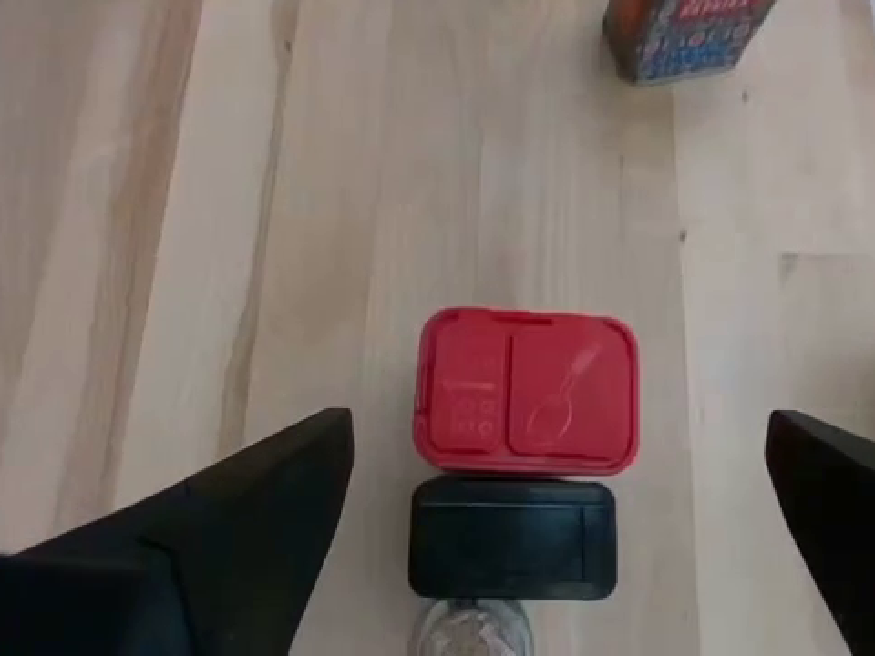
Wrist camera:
Input: The red-lidded spice box at 524,387: how far in front of the fingers, along the direction the hand points?
Output: 59 mm
Input: The dark grey box at 514,536: how far in front of the fingers, along the direction the hand points?
Output: 35 mm
Input: What two moves in the plane at right angles to the fingers would put the TCP in line with the dark grey box at 514,536?
Output: left: 8 mm; down: 54 mm
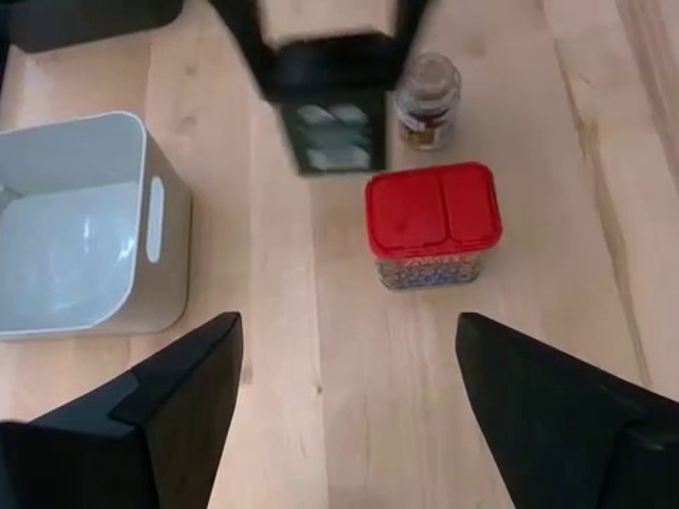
Input: The white bin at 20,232: how far in front of the fingers, along the direction the hand points?
Output: 267 mm
Input: The red lid: how far in front of the fingers, along the direction the hand points?
Output: 129 mm
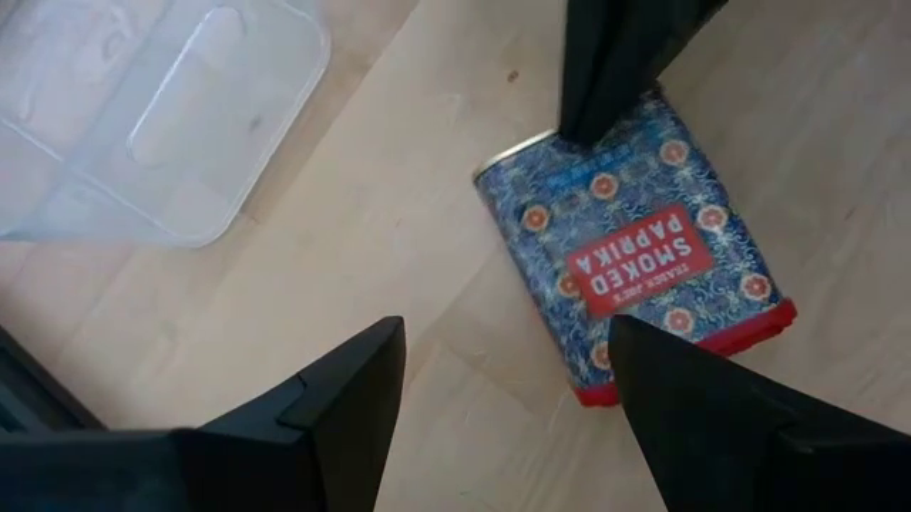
Input: The flat paprika tin at 635,245: how far in front of the fingers, along the direction the hand points?
Output: 29 mm
